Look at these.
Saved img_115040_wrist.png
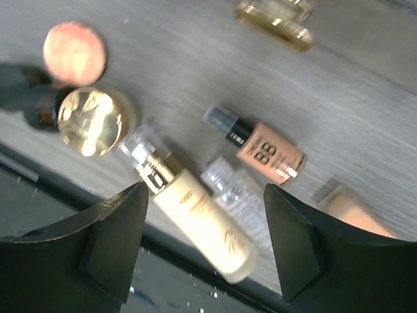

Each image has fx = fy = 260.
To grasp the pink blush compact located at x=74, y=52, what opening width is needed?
5.9 cm
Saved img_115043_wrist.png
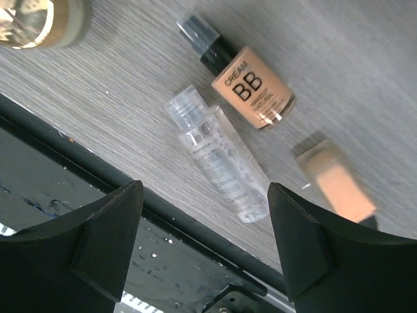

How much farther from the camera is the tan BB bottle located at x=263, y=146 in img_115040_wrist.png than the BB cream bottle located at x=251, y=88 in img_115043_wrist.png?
4.5 cm
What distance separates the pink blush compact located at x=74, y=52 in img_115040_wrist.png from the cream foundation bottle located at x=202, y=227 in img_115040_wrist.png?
19.9 cm
